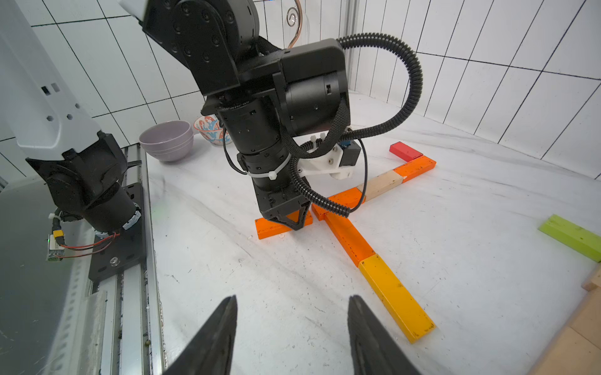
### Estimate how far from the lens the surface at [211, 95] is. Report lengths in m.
0.189 metres

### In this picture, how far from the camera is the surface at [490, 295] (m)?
0.246 metres

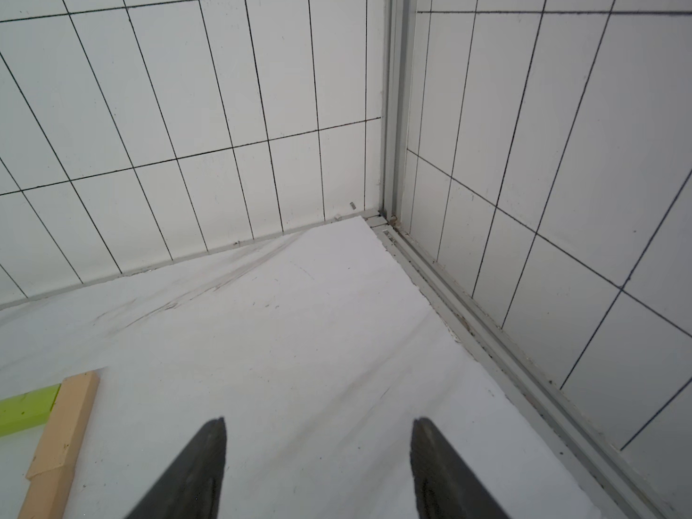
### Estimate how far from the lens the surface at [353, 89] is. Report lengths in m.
0.464 metres

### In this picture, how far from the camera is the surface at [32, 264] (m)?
0.405 metres

